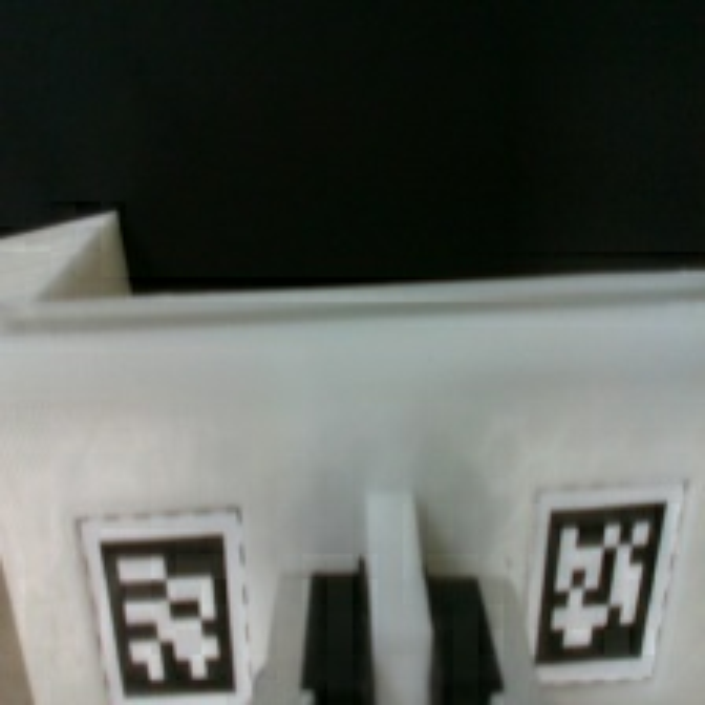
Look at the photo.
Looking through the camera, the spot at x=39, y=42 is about 11.9 cm away.
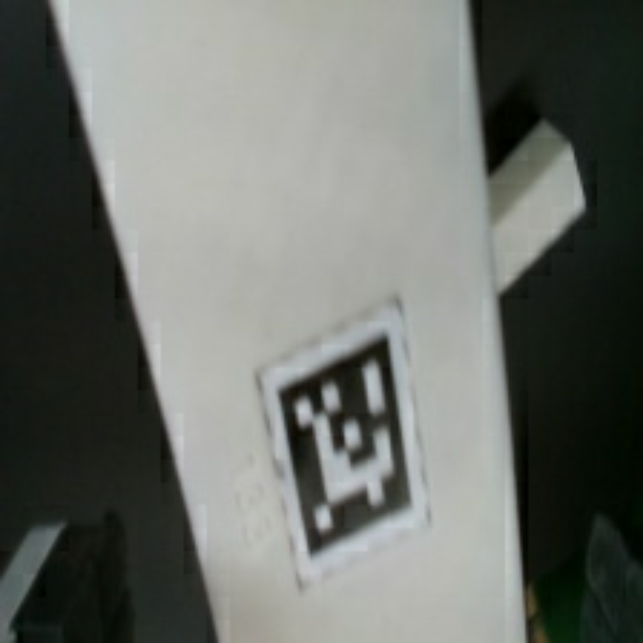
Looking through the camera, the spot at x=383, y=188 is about 7.2 cm away.
